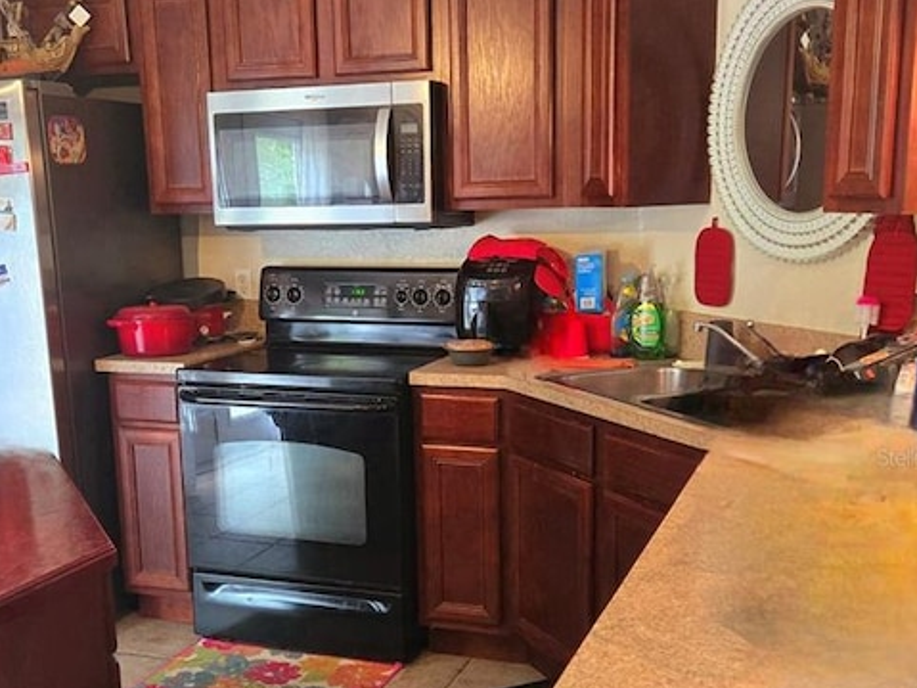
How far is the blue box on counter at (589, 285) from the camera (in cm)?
361.9
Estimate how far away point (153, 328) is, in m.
3.83
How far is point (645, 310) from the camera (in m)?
3.45
